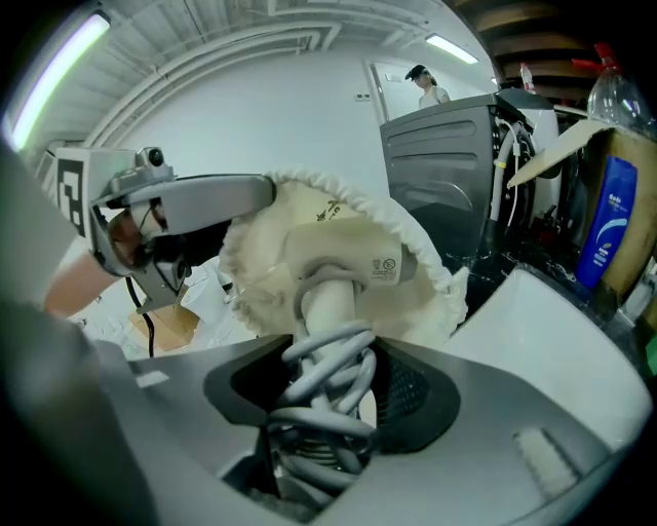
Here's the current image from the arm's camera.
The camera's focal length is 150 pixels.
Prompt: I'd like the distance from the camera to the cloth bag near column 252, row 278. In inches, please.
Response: Approximately 5.2 inches.

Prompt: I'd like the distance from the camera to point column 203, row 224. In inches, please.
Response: Approximately 3.0 inches.

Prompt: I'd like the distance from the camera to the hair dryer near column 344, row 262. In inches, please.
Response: Approximately 3.7 inches.

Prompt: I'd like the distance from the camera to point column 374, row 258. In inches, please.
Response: Approximately 3.7 inches.

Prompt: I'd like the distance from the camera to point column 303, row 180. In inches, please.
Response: Approximately 3.8 inches.

